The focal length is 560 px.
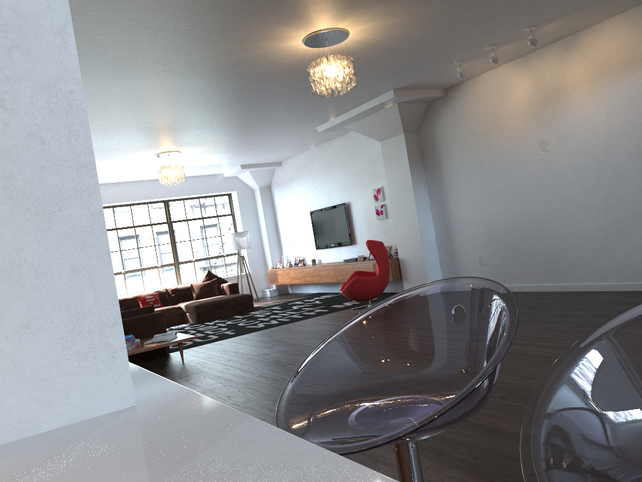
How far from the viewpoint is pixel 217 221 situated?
1306 cm

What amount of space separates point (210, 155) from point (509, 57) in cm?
560

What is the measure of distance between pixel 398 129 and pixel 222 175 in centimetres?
552

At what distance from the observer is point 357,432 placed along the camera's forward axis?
3.35 feet

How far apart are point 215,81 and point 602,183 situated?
4.50 meters

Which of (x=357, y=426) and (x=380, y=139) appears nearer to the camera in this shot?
(x=357, y=426)

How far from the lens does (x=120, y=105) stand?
6.24 m

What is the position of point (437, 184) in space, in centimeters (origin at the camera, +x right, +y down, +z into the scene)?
(179, -86, 855)

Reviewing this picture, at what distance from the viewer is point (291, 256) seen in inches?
503

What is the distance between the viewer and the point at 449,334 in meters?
1.23

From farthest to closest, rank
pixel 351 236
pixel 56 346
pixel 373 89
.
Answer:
pixel 351 236, pixel 373 89, pixel 56 346

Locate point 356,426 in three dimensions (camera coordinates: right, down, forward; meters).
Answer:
(0.07, 0.35, 1.06)

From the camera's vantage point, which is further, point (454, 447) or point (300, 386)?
point (454, 447)

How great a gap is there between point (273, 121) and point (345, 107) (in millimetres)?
1100

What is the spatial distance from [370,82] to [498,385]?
4510 millimetres

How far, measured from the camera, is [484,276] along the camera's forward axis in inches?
315

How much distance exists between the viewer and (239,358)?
6.06 metres

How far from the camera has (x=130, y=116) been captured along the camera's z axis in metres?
6.77

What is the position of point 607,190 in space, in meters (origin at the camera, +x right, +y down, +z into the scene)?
(3.25, -0.57, 6.32)

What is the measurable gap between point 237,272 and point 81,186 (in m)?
11.5

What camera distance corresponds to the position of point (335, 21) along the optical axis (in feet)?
15.8

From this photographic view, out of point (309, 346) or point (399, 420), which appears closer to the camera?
point (399, 420)

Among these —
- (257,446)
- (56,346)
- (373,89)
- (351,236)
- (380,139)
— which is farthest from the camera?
(351,236)
